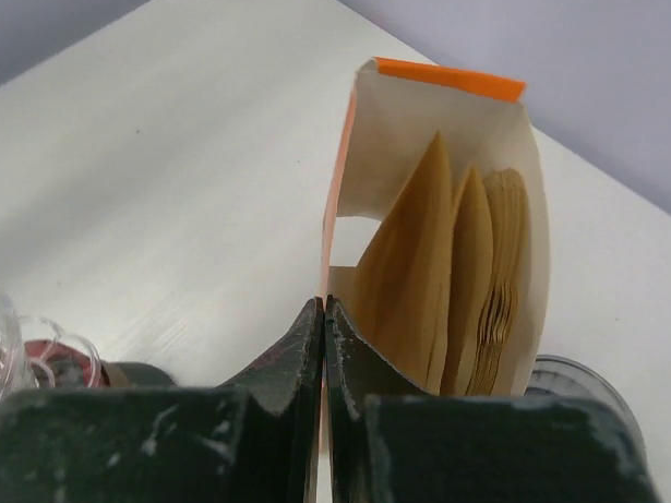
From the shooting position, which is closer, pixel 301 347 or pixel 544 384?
pixel 301 347

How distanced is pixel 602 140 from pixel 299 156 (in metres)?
0.32

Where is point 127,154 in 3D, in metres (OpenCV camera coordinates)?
(-0.235, -0.110, 0.479)

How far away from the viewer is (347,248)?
419 mm

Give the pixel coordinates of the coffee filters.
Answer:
(467, 282)

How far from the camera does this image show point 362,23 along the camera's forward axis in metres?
0.56

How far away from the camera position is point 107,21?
0.64 m

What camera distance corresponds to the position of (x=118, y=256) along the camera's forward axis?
0.42m

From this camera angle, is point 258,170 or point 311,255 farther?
point 258,170

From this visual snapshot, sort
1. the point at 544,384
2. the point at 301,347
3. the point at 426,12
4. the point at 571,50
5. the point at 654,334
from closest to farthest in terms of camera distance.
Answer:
1. the point at 301,347
2. the point at 544,384
3. the point at 654,334
4. the point at 571,50
5. the point at 426,12

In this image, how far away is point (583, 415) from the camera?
0.108 ft

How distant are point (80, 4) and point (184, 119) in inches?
11.43

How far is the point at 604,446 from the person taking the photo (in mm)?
31

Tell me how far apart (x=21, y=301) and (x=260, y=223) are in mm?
240

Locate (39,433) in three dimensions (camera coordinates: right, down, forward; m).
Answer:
(-0.022, 0.013, 0.031)

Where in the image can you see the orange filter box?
(445, 110)

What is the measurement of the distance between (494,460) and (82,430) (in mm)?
30

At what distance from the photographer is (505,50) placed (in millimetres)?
451

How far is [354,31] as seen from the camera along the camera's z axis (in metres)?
0.55
